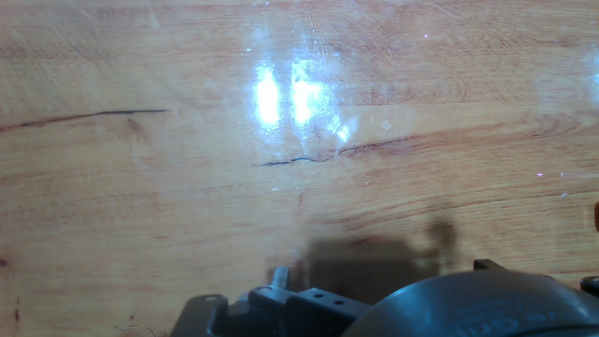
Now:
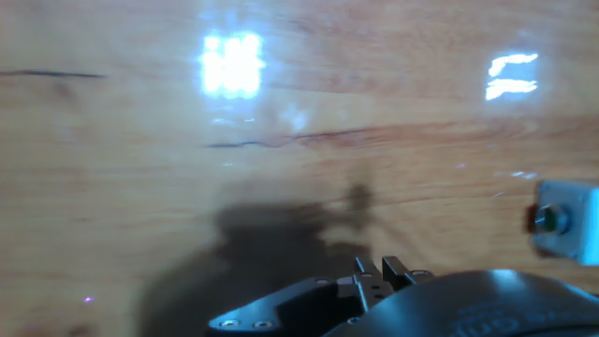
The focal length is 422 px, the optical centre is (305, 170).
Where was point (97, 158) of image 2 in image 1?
[165, 183]
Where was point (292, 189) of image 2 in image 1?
[342, 201]
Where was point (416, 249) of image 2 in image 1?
[475, 255]
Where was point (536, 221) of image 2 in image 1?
out of view
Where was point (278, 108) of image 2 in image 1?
[322, 124]
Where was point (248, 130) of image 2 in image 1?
[296, 148]
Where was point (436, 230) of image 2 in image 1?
[495, 235]
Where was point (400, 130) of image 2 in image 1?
[445, 135]
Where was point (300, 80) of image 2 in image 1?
[341, 96]
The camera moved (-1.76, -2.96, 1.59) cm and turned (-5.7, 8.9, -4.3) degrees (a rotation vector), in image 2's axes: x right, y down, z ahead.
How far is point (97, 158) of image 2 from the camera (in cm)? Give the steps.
Same point in image 1: (165, 183)
Lens distortion: small
Without the rotation = (165, 183) rotated by (5.7, -8.9, 4.3) degrees = (88, 126)
Disparity in y = 126 - 158 = -32 px
Pixels from centre = 126 - 170 = -44 px
Depth = (focal length * move down - pixels from centre * move ahead) / disparity = (422 * (-2.96) - (-44) * 1.59) / (-32) = (-1249.12 - (-69.96)) / (-32) = -1179.16 / (-32) = 36.8 cm
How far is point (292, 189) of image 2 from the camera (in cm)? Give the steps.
Same point in image 1: (342, 201)
Lens distortion: small
Without the rotation = (342, 201) rotated by (5.7, -8.9, 4.3) degrees = (275, 159)
Disparity in y = 159 - 189 = -30 px
Pixels from centre = 159 - 170 = -11 px
Depth = (focal length * move down - pixels from centre * move ahead) / disparity = (422 * (-2.96) - (-11) * 1.59) / (-30) = (-1249.12 - (-17.49)) / (-30) = -1231.63 / (-30) = 41.1 cm
